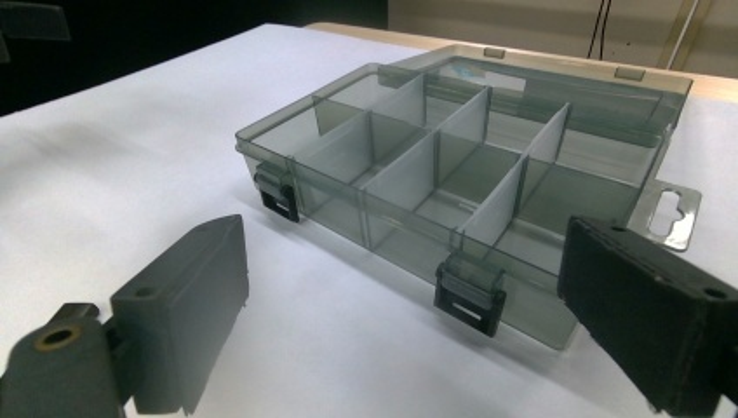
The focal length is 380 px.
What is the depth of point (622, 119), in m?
0.20
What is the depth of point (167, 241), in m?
0.22
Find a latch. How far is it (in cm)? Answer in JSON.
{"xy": [470, 293], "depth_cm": 14.0}
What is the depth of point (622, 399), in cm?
13.1
